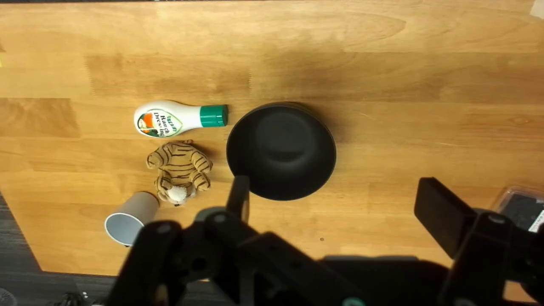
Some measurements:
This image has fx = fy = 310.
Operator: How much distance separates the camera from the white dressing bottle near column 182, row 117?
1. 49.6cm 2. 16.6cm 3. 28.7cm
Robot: 1
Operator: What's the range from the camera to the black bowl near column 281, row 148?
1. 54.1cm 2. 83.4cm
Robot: 1
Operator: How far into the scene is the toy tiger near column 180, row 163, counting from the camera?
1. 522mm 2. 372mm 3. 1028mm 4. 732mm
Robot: 1
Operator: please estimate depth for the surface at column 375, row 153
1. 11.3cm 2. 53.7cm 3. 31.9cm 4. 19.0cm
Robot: 2
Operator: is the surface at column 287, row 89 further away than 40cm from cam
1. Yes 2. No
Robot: 1
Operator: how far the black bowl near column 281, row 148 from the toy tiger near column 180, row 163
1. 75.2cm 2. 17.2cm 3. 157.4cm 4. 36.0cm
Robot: 2
